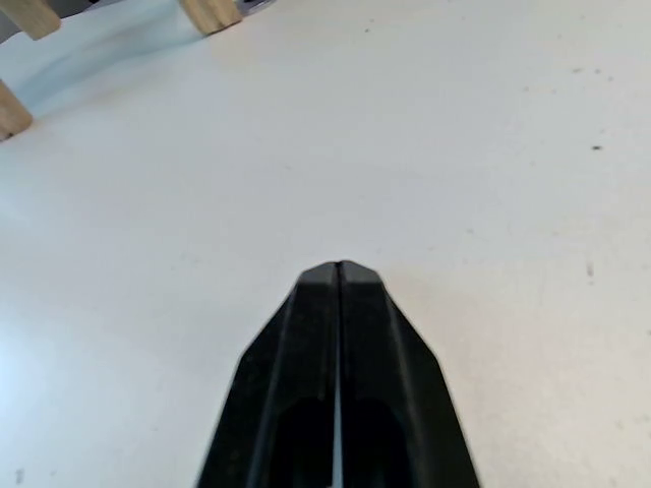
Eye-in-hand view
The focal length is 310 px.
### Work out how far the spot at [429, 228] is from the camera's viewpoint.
10.9 cm

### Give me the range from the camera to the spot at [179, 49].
27.7 cm

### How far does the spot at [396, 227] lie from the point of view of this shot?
11.3 cm

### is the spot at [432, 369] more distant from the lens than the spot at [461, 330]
no

